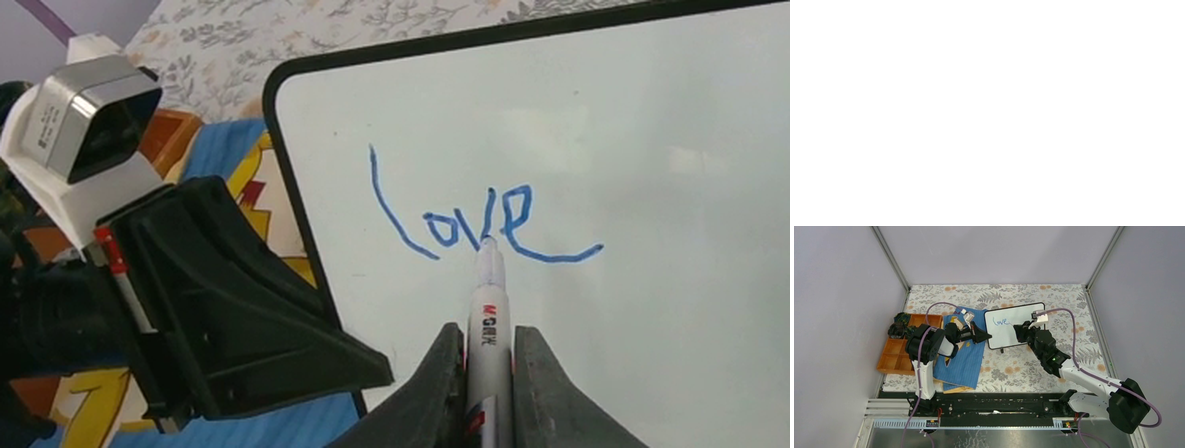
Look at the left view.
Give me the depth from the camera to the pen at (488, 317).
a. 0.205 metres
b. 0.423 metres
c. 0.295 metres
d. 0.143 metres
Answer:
d
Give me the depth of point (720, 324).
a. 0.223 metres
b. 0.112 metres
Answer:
a
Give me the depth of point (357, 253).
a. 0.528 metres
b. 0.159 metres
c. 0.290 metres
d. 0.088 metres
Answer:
c
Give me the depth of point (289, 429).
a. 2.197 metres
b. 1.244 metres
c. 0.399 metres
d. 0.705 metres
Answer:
c
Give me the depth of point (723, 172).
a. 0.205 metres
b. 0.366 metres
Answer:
a
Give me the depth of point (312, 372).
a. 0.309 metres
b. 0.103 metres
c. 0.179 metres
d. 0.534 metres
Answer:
a
